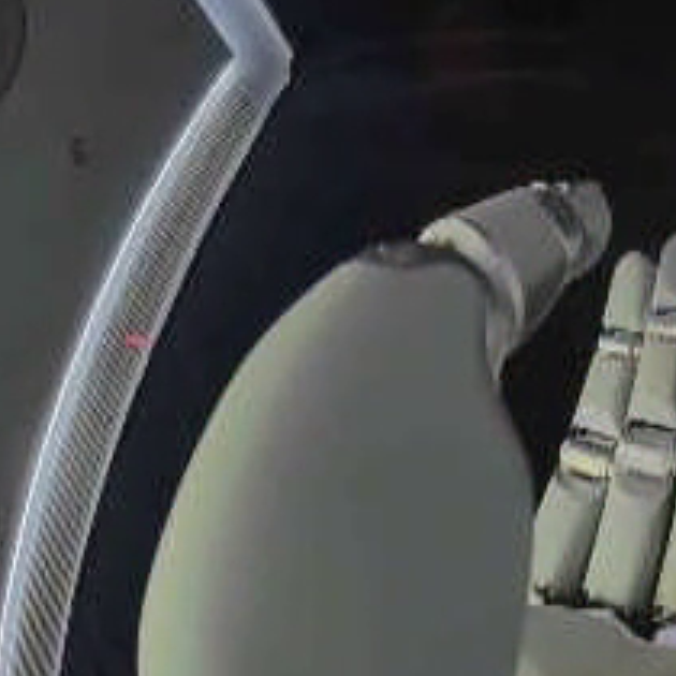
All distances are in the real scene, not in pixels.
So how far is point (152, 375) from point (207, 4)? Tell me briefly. Roughly 4 ft in a straight line.
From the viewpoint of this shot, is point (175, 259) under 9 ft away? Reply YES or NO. YES.
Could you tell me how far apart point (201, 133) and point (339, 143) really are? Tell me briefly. Looks like 2 ft.
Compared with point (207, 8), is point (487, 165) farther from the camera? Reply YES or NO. NO.
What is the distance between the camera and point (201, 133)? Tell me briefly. 5 ft from the camera.
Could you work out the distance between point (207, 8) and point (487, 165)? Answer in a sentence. I'd say 4 ft.
